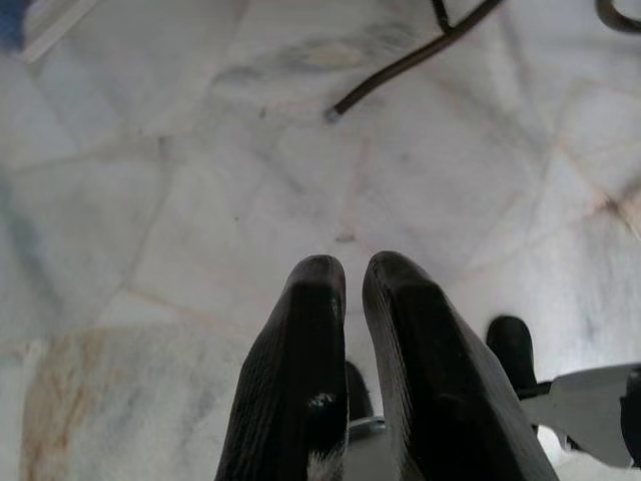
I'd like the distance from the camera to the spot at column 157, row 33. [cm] 82.7 cm
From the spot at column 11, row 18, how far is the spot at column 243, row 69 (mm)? 485 mm
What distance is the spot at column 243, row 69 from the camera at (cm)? 79.9 cm
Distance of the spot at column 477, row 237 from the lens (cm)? 68.7 cm
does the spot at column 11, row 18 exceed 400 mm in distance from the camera yes
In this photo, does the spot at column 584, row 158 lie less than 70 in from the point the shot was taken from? yes
